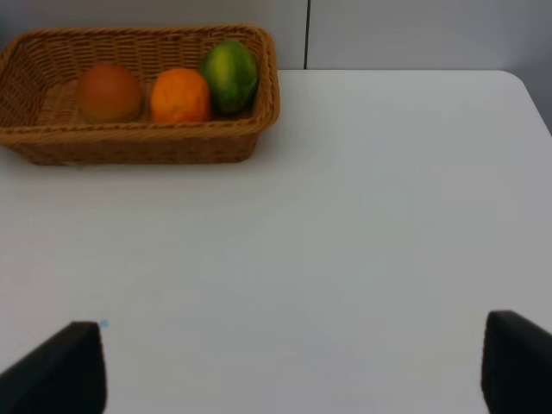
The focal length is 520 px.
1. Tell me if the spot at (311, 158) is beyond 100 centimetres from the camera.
No
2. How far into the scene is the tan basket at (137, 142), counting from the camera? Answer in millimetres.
493 millimetres
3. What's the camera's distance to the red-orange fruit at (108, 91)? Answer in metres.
0.531 metres
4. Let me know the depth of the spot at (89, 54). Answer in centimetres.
60.8 centimetres
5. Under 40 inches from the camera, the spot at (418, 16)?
Yes
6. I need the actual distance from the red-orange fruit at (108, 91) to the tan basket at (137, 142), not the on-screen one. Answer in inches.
3.1 inches
